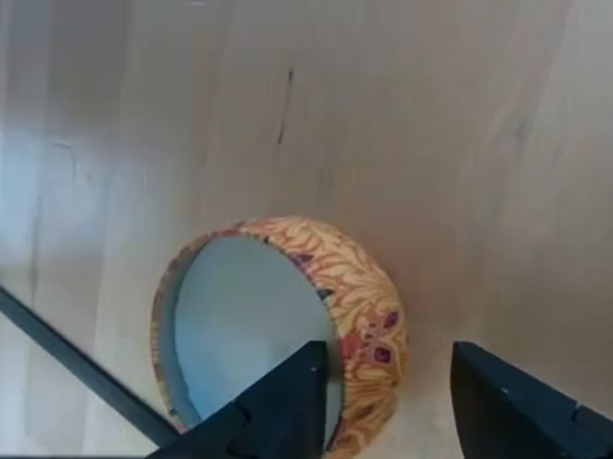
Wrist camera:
Question: Is the round holder near (285, 336) inside 0.5 inches of the manipulator's finger tips? Reply YES or NO.
Answer: NO.

